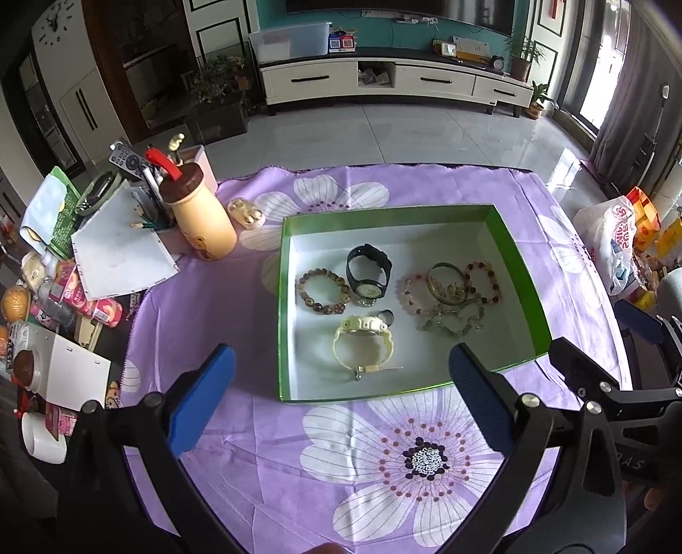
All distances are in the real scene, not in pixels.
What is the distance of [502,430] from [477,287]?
291 mm

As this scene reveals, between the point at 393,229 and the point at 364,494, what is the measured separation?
0.322 meters

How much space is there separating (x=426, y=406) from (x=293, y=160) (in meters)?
1.266

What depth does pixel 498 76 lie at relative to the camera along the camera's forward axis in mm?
1240

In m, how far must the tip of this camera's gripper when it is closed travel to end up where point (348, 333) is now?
0.162

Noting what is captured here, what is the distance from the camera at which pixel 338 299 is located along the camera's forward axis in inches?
12.56

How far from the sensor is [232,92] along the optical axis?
4.463ft

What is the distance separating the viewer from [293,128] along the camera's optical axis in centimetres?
142.0

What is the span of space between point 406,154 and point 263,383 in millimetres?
1281

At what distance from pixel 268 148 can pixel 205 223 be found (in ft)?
3.941

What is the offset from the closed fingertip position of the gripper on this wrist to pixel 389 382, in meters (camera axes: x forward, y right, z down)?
(0.134, 0.053, 0.088)

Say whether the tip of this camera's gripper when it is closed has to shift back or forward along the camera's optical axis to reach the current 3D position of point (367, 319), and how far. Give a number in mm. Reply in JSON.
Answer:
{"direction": "forward", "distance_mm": 131}

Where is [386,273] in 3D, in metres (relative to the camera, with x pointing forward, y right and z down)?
(0.330, 0.058, 0.004)

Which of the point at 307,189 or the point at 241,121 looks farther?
the point at 241,121

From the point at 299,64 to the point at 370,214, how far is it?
1522mm

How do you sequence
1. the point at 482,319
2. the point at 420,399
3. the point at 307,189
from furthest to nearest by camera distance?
the point at 307,189 → the point at 482,319 → the point at 420,399

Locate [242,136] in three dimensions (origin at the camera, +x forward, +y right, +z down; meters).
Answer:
(1.421, -0.625, -0.847)

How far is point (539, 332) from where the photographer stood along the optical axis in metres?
0.223

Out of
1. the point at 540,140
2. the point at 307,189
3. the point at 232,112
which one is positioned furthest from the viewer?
the point at 540,140

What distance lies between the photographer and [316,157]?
1.236m

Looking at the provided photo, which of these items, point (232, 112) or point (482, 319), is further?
point (232, 112)

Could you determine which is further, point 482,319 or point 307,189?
point 307,189

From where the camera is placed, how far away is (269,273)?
1.131 ft

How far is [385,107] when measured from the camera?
1.529 metres

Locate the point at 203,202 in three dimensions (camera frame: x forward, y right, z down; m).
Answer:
(0.294, -0.176, -0.087)

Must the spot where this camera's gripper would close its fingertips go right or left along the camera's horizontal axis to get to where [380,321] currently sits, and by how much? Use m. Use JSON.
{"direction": "right", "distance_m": 0.041}

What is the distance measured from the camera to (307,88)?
1373 millimetres
